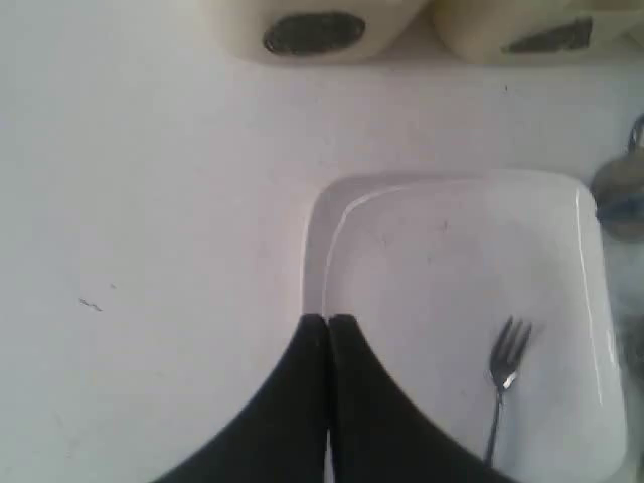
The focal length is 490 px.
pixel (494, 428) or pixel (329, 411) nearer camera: pixel (329, 411)
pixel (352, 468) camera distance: 6.2 cm
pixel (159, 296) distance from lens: 32.7 cm
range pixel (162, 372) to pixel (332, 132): 20.7 cm
